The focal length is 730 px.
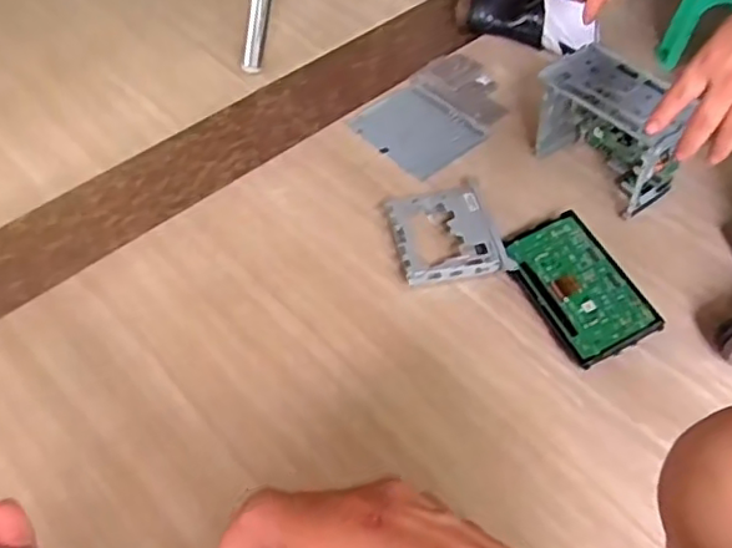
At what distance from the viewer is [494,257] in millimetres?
972

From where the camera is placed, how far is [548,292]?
3.096 ft

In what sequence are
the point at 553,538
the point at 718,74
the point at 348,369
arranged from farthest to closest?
the point at 348,369 → the point at 553,538 → the point at 718,74

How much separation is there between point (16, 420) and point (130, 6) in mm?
860

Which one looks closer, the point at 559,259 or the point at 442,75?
the point at 559,259

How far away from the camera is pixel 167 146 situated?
44.25 inches

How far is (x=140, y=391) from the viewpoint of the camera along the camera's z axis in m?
0.87

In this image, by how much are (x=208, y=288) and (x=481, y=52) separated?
0.66 metres

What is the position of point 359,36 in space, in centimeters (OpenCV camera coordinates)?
(-1.1, -42.2, 130.1)

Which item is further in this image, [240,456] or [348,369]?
[348,369]

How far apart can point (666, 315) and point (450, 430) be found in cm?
30.7

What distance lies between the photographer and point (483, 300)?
3.146 feet

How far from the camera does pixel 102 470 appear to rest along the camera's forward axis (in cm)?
81.7

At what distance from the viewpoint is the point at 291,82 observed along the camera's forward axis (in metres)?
1.25

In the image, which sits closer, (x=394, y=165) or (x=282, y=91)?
(x=394, y=165)

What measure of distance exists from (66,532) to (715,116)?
2.455 ft

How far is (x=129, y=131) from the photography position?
1.17 metres

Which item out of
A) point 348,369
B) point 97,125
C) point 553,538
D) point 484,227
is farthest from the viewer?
point 97,125

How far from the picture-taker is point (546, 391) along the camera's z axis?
872 millimetres

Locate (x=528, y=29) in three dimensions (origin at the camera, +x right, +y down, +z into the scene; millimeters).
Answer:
(273, -412, 1232)

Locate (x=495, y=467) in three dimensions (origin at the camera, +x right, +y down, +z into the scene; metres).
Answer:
(0.146, 0.218, 0.821)

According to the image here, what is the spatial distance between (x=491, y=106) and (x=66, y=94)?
0.71 m

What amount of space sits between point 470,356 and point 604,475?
205 mm
